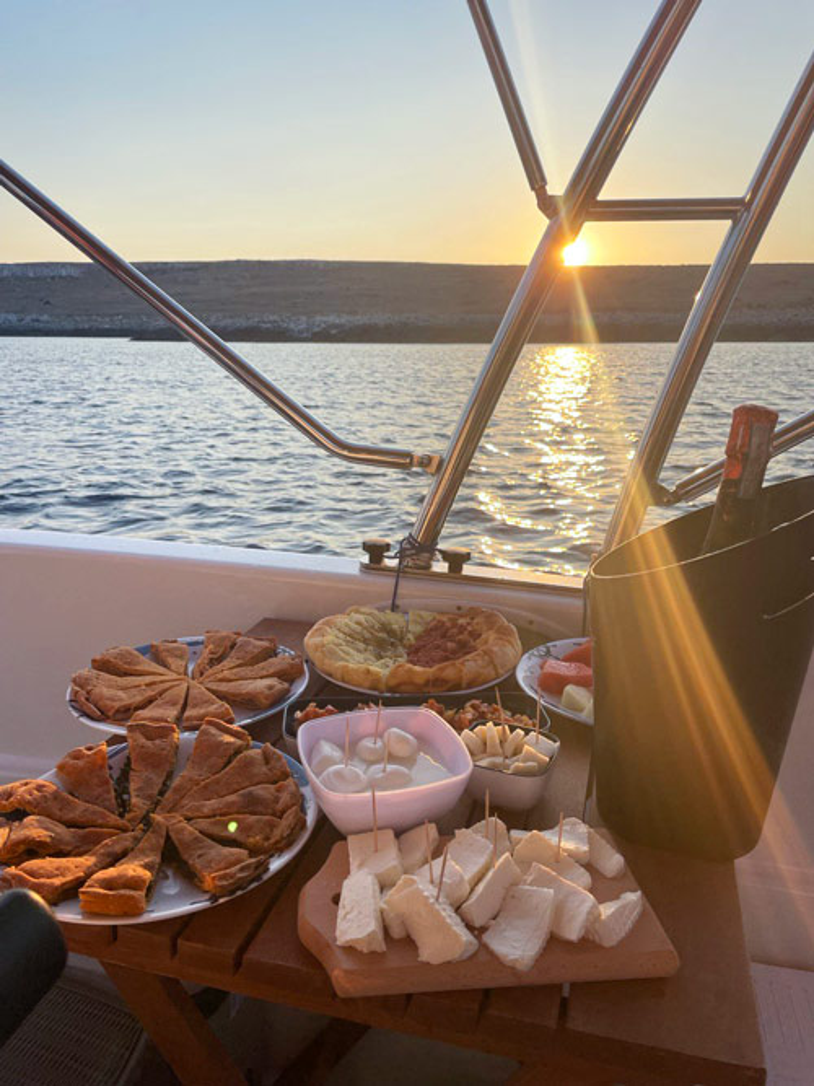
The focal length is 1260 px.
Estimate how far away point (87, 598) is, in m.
1.825
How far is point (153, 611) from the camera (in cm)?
181.2
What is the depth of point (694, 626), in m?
0.943
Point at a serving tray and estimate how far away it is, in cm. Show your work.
Position in the image: (481, 964)
Edge pixels: (301, 938), (676, 954)
Apparent size = √((676 − 301)² + (954 − 938)²) = 375 px
Actual size ≈ 25.9 cm
Depth = focal length × actual size ÷ apparent size = 1260 × 25.9 ÷ 375 = 87.0 cm
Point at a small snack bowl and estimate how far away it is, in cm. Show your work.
Position in the image: (396, 798)
Edge pixels: (303, 766), (471, 772)
Apparent size = √((471 − 303)² + (772 − 766)²) = 168 px
Actual size ≈ 13.3 cm
Depth = focal length × actual size ÷ apparent size = 1260 × 13.3 ÷ 168 = 99.8 cm
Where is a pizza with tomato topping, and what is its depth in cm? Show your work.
Position in the image: (414, 648)
Edge pixels: (306, 648), (521, 650)
Apparent size = √((521 − 306)² + (650 − 648)²) = 215 px
Actual size ≈ 24.4 cm
Depth = focal length × actual size ÷ apparent size = 1260 × 24.4 ÷ 215 = 143.0 cm
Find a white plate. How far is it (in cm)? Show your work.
Position in the image: (170, 878)
Edge pixels: (59, 917), (313, 793)
Apparent size = √((313 − 59)² + (917 − 793)²) = 283 px
Actual size ≈ 21.1 cm
Depth = focal length × actual size ÷ apparent size = 1260 × 21.1 ÷ 283 = 93.9 cm
